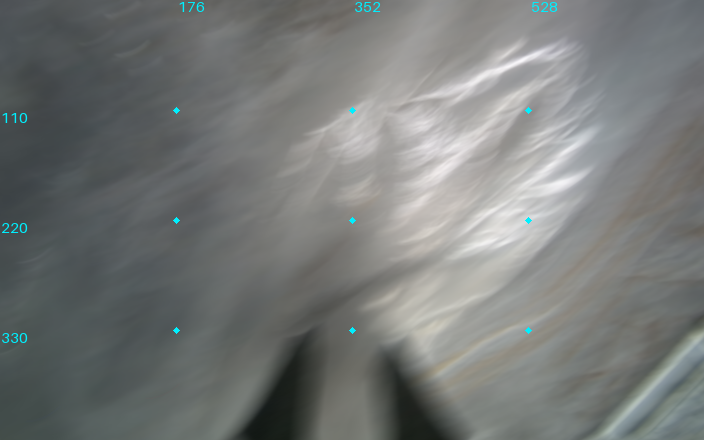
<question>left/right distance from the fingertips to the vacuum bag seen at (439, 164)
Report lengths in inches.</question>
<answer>1.3 inches to the right, more or less.</answer>
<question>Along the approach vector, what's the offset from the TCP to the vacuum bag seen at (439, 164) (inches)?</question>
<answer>Around 1.1 inches forward.</answer>
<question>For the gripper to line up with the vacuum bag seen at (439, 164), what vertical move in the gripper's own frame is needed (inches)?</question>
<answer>That's 2.4 inches up, gripper frame.</answer>
